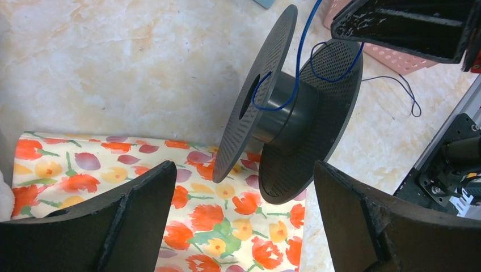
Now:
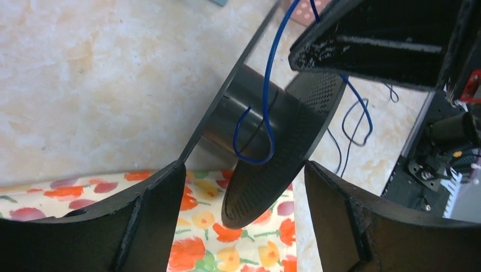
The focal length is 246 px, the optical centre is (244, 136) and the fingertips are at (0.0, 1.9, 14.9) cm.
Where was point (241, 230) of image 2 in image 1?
[256, 206]
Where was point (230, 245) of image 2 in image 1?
[245, 217]
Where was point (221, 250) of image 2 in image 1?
[237, 219]
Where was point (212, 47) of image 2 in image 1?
[252, 44]
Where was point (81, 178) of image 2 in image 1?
[130, 138]
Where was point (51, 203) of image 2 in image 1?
[106, 153]
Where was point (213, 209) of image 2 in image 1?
[235, 184]
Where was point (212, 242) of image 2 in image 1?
[230, 212]
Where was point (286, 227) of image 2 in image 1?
[297, 211]
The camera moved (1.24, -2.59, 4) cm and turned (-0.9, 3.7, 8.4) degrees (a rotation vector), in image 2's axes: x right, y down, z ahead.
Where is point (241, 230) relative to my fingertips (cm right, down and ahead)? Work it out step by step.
Match in image 1: (256, 206)
Lens distortion: small
Corrected for the turn = (256, 206) rotated by (0.9, -3.7, -8.4) degrees = (250, 200)
Parallax in y = 200 - 230 = -30 px
Pixels from centre = 200 - 136 = 64 px
Depth = (focal length × move down - pixels from centre × move ahead) / parallax = (246 × (-2.59) - 64 × 4) / (-30) = (-637.14 - 256) / (-30) = -893.14 / (-30) = 29.8 cm
Right of the camera = (x - centre x) × depth / focal length = (241 - 244) × 29.8 / 246 = -0.4 cm
Down from the camera = (y - centre y) × depth / focal length = (230 - 136) × 29.8 / 246 = 11.4 cm
Offset = (right, down, depth) - fingertips = (-0.4, 11.4, 29.8) - (0.0, 1.9, 14.9) = (-0.4, 9.5, 14.9) cm
Between the fingers? no
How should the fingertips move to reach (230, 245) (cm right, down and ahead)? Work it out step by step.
Match in image 1: (245, 217)
Lens distortion: small
Corrected for the turn = (245, 217) rotated by (0.9, -3.7, -8.4) degrees = (241, 213)
Parallax in y = 213 - 245 = -32 px
Pixels from centre = 213 - 136 = 77 px
Depth = (focal length × move down - pixels from centre × move ahead) / parallax = (246 × (-2.59) - 77 × 4) / (-32) = (-637.14 - 308) / (-32) = -945.14 / (-32) = 29.5 cm
Right of the camera = (x - centre x) × depth / focal length = (230 - 244) × 29.5 / 246 = -1.7 cm
Down from the camera = (y - centre y) × depth / focal length = (245 - 136) × 29.5 / 246 = 13.1 cm
Offset = (right, down, depth) - fingertips = (-1.7, 13.1, 29.5) - (0.0, 1.9, 14.9) = (-1.7, 11.2, 14.6) cm
Between the fingers? no
